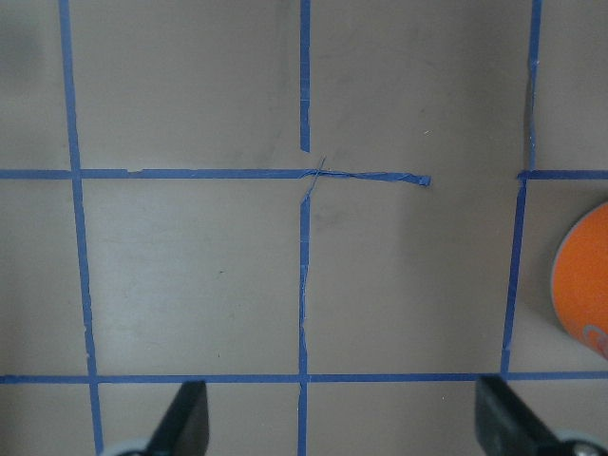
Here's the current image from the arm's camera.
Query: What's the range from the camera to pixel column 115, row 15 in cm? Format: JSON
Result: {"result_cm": 43.8}
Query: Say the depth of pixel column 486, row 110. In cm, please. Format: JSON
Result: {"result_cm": 46.2}
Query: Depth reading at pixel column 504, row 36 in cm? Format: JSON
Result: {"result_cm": 44.9}
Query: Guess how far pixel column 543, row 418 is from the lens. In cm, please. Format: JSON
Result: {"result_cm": 52.8}
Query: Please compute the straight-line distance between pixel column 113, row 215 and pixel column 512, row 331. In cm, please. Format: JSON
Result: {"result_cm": 46.5}
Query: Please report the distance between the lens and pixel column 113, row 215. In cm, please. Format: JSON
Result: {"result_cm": 47.4}
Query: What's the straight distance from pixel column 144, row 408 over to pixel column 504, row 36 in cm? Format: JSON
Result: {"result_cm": 56.8}
